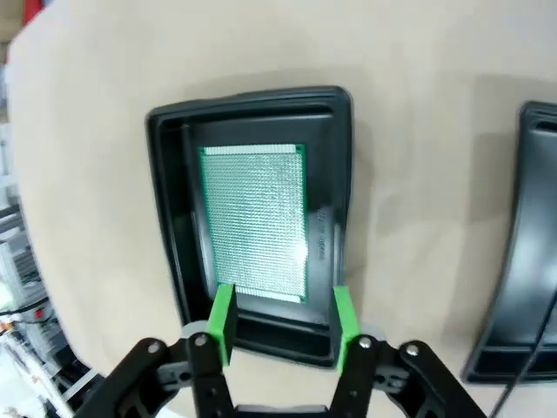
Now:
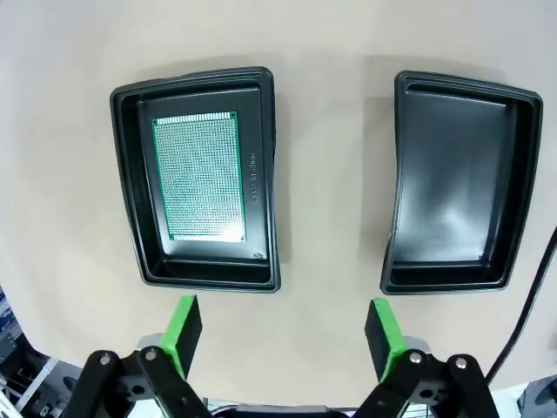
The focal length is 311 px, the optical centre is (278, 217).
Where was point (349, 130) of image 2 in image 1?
[451, 177]
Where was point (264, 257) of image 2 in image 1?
[325, 324]
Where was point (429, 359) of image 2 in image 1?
on the gripper
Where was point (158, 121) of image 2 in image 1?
[207, 150]
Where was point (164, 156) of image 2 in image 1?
[212, 191]
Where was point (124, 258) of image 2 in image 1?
[168, 296]
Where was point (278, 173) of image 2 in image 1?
[354, 228]
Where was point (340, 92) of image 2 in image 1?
[442, 125]
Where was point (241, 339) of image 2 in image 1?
[289, 400]
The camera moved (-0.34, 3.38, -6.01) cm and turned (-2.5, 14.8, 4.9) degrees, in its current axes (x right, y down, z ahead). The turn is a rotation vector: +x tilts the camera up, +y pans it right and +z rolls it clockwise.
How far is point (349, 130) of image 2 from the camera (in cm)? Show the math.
In image 1: (451, 177)
Lens distortion: too large to triangulate
Depth ≈ 24.5 cm
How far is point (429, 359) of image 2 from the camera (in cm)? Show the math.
In image 1: it moves with the camera, so can't triangulate
Depth ≈ 9.1 cm
